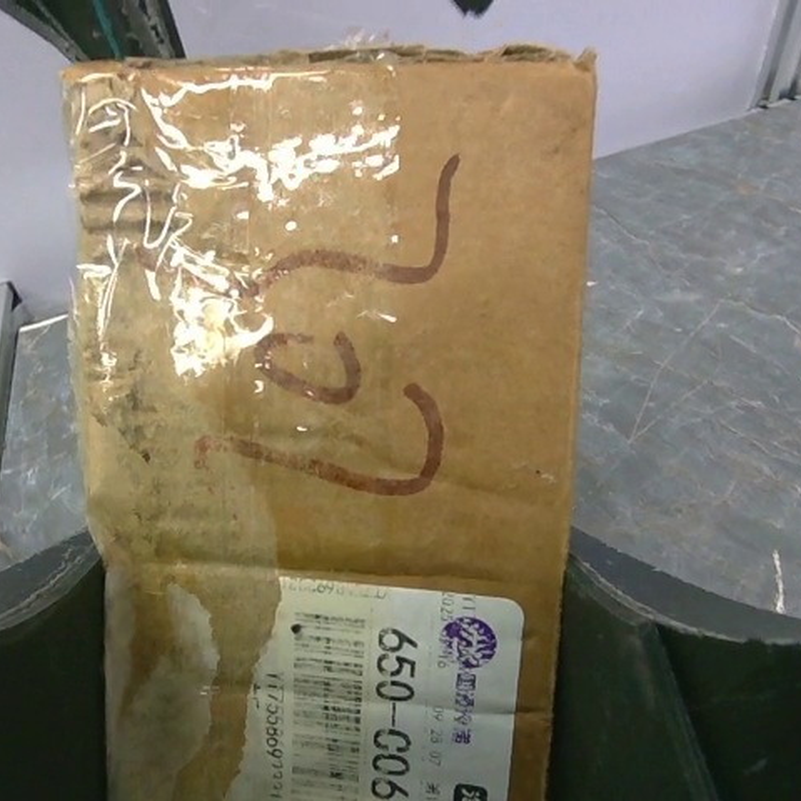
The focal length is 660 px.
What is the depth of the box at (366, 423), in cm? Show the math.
Physical size ~ 7.0 cm
Endpoints: (80, 423), (574, 423)
Apparent size = 574 - 80 = 494 px
Distance from the camera = focal length * physical size / apparent size = 660 * 7.0 / 494 = 9.4 cm
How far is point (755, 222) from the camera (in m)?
0.431
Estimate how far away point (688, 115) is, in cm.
61.7
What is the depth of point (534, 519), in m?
0.089
